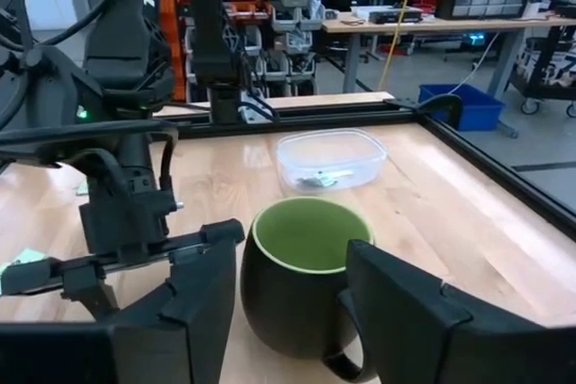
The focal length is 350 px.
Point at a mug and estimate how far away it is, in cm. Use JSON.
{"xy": [299, 307], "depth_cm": 22.1}
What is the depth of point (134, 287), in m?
0.335
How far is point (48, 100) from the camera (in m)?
0.208
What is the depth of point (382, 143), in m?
0.588
